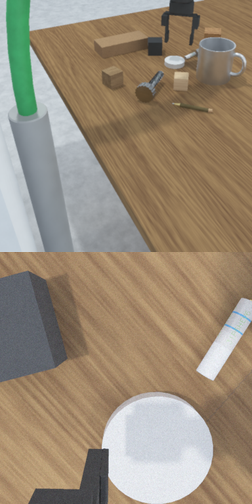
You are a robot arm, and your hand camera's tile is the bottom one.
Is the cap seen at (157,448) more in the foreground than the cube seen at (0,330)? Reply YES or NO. NO
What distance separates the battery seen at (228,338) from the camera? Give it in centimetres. 21.1 centimetres
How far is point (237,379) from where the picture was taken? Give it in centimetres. 22.5 centimetres
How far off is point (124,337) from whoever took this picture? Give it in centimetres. 22.0 centimetres
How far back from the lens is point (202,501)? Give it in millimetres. 234 millimetres
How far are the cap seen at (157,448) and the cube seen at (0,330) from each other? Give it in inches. 3.9 inches
